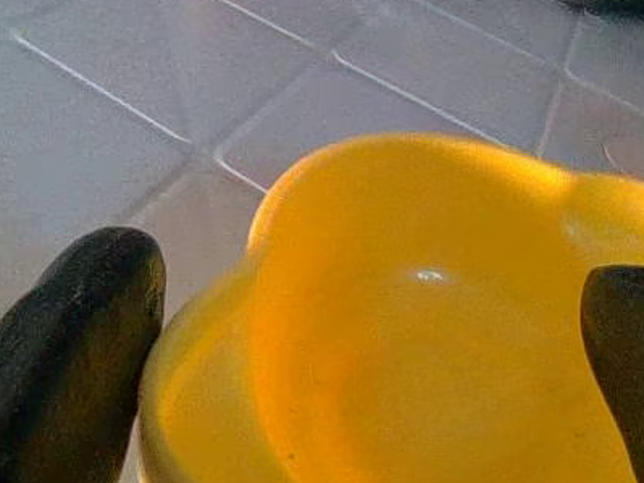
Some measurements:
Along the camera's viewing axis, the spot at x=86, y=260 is 0.084 meters out.
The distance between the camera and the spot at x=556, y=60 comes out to 0.374 meters.
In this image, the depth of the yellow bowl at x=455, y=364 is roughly 0.172 meters.
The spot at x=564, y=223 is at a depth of 0.165 meters.
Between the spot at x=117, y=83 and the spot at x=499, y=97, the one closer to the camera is the spot at x=117, y=83.
